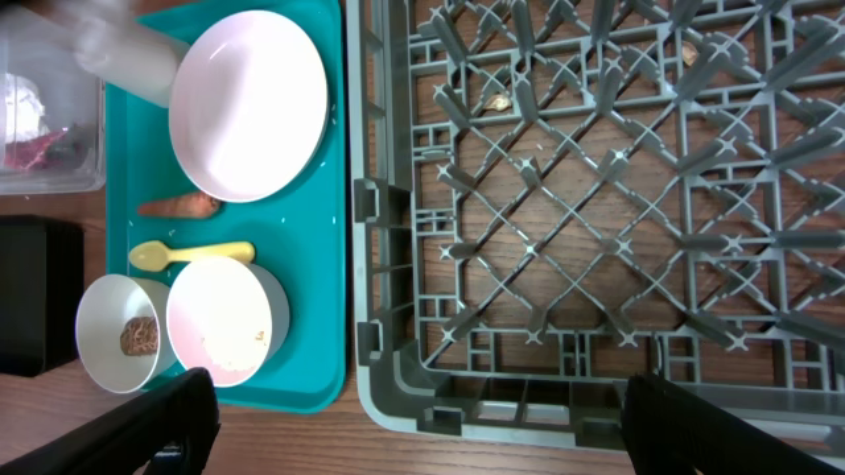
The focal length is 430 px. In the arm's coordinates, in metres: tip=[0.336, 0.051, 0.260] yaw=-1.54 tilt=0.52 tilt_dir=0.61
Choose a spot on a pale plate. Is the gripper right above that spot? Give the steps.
Pale plate: pixel (251, 90)
Where the gripper would land: (517, 281)
Offset right in the picture ≈ -0.262 m
Offset up in the picture ≈ 0.181 m
Picture right, in the arm's axes = (cos(yaw), sin(yaw)) = (cos(-1.54), sin(-1.54)) = (0.031, -1.000)
Picture up, in the arm's axes = (-sin(yaw), cos(yaw)) = (1.000, 0.031)
Move = offset right × picture right + offset up × picture up = -0.262 × (0.031, -1.000) + 0.181 × (1.000, 0.031) = (0.173, 0.268) m
New position = tip + move = (0.336, 0.051) + (0.173, 0.268) = (0.509, 0.319) m
Length of the move = √(0.173² + 0.268²) = 0.319 m
Lined up (within 0.02 m)? 0.319 ≥ 0.02, so no
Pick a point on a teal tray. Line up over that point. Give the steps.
Teal tray: pixel (292, 223)
Where the gripper would land: (517, 281)
Offset right in the picture ≈ -0.214 m
Offset up in the picture ≈ 0.048 m
Picture right, in the arm's axes = (cos(yaw), sin(yaw)) = (cos(-1.54), sin(-1.54)) = (0.031, -1.000)
Picture up, in the arm's axes = (-sin(yaw), cos(yaw)) = (1.000, 0.031)
Move = offset right × picture right + offset up × picture up = -0.214 × (0.031, -1.000) + 0.048 × (1.000, 0.031) = (0.041, 0.215) m
New position = tip + move = (0.336, 0.051) + (0.041, 0.215) = (0.377, 0.266) m
Length of the move = √(0.041² + 0.215²) = 0.219 m
Lined up to begin with (within 0.02 m)? 0.219 ≥ 0.02, so no
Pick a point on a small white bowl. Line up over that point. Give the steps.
Small white bowl: pixel (227, 302)
Where the gripper would land: (517, 281)
Offset right in the picture ≈ -0.275 m
Offset up in the picture ≈ -0.031 m
Picture right, in the arm's axes = (cos(yaw), sin(yaw)) = (cos(-1.54), sin(-1.54)) = (0.031, -1.000)
Picture up, in the arm's axes = (-sin(yaw), cos(yaw)) = (1.000, 0.031)
Move = offset right × picture right + offset up × picture up = -0.275 × (0.031, -1.000) + (-0.031) × (1.000, 0.031) = (-0.040, 0.274) m
New position = tip + move = (0.336, 0.051) + (-0.040, 0.274) = (0.296, 0.325) m
Length of the move = √((-0.040)² + 0.274²) = 0.277 m
Lined up to begin with (within 0.02 m)? 0.277 ≥ 0.02, so no
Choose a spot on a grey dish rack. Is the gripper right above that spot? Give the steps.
Grey dish rack: pixel (405, 378)
Where the gripper would land: (517, 281)
Offset right in the picture ≈ -0.077 m
Offset up in the picture ≈ -0.071 m
Picture right, in the arm's axes = (cos(yaw), sin(yaw)) = (cos(-1.54), sin(-1.54)) = (0.031, -1.000)
Picture up, in the arm's axes = (-sin(yaw), cos(yaw)) = (1.000, 0.031)
Move = offset right × picture right + offset up × picture up = -0.077 × (0.031, -1.000) + (-0.071) × (1.000, 0.031) = (-0.073, 0.075) m
New position = tip + move = (0.336, 0.051) + (-0.073, 0.075) = (0.263, 0.126) m
Length of the move = √((-0.073)² + 0.075²) = 0.105 m
Lined up (within 0.02 m)? 0.105 ≥ 0.02, so no
